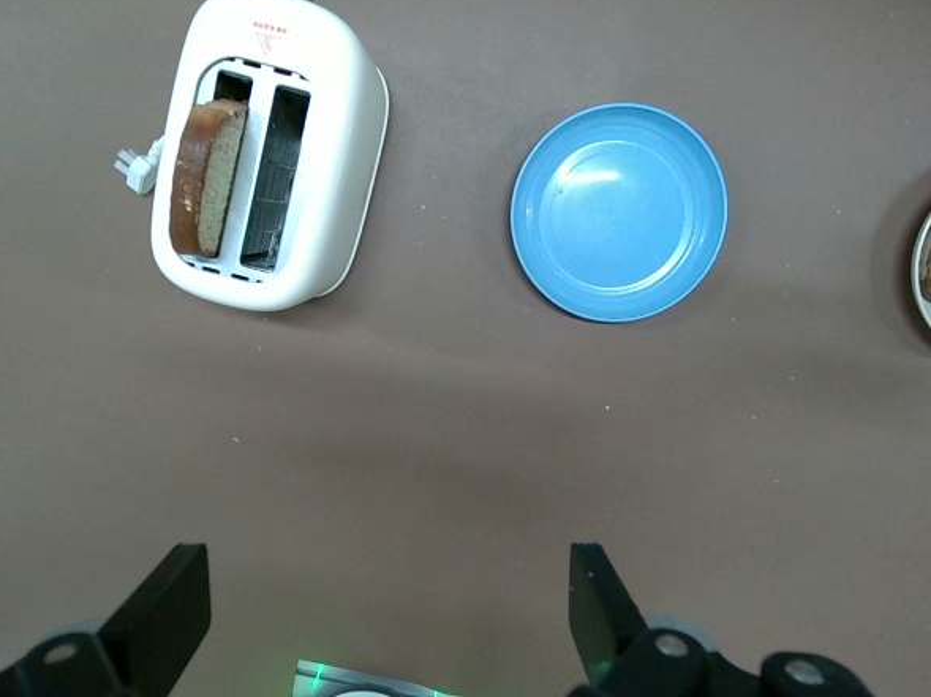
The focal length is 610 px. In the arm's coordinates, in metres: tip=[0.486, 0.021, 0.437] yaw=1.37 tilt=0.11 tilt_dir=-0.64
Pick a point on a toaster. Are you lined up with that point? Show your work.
Toaster: at (264, 49)
Going straight down, the gripper lands at: (441, 303)
Error right in the picture ~ -0.113 m
Error up in the picture ~ 0.199 m
Picture right, in the arm's axes = (cos(yaw), sin(yaw)) = (cos(1.37), sin(1.37)) = (0.199, 0.980)
Picture up, in the arm's axes = (-sin(yaw), cos(yaw)) = (-0.980, 0.199)
Move = error right * picture right + error up * picture up = -0.113 * (0.199, 0.980) + 0.199 * (-0.980, 0.199) = (-0.218, -0.071) m
New position = tip + move = (0.486, 0.021) + (-0.218, -0.071) = (0.268, -0.050) m
Distance to move = sqrt((-0.218)**2 + (-0.071)**2) = 0.229 m
Lined up (within 0.02 m)? 0.229 >= 0.02, so no
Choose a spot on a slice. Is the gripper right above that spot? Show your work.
Slice: at (212, 135)
Going straight down, the gripper lands at: (441, 303)
Error right in the picture ~ -0.135 m
Error up in the picture ~ 0.139 m
Picture right, in the arm's axes = (cos(yaw), sin(yaw)) = (cos(1.37), sin(1.37)) = (0.199, 0.980)
Picture up, in the arm's axes = (-sin(yaw), cos(yaw)) = (-0.980, 0.199)
Move = error right * picture right + error up * picture up = -0.135 * (0.199, 0.980) + 0.139 * (-0.980, 0.199) = (-0.163, -0.105) m
New position = tip + move = (0.486, 0.021) + (-0.163, -0.105) = (0.323, -0.084) m
Distance to move = sqrt((-0.163)**2 + (-0.105)**2) = 0.194 m
Lined up (within 0.02 m)? 0.194 >= 0.02, so no
